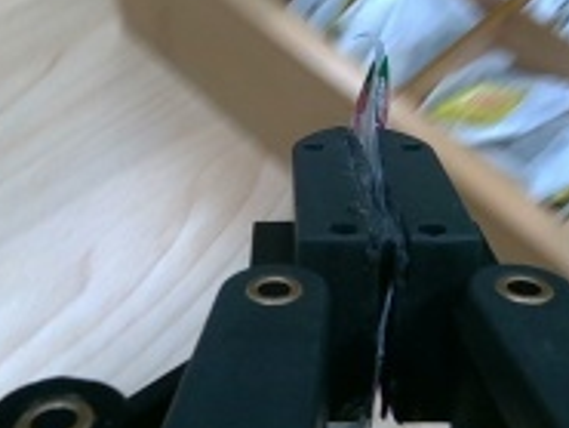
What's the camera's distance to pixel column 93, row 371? ~24.0 cm
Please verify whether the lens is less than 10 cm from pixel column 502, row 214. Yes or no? no
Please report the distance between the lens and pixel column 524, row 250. ~20.3 cm
